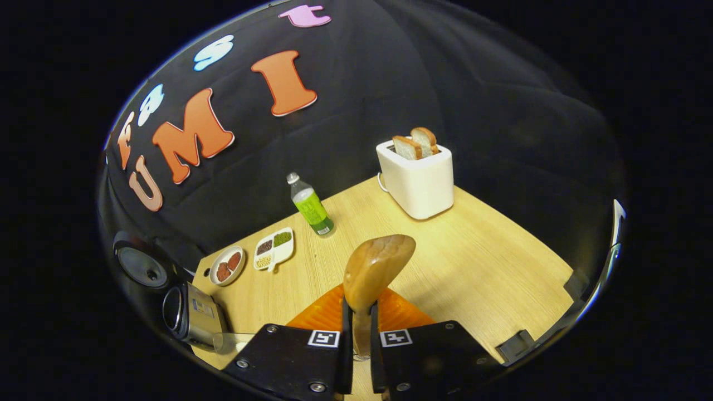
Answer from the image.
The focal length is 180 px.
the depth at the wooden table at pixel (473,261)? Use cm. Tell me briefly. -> Roughly 26.6 cm from the viewpoint.
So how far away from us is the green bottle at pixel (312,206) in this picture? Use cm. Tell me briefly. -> About 42.7 cm.
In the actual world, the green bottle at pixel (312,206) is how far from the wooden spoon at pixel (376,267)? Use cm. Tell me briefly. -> Estimated: 36.2 cm.
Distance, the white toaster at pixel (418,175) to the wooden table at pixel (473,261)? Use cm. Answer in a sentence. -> I'd say 21.5 cm.
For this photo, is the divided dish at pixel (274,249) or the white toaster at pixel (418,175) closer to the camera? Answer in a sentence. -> Pretty sure it's the white toaster.
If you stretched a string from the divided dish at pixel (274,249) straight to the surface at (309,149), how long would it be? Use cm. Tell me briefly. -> Just about 39.5 cm.
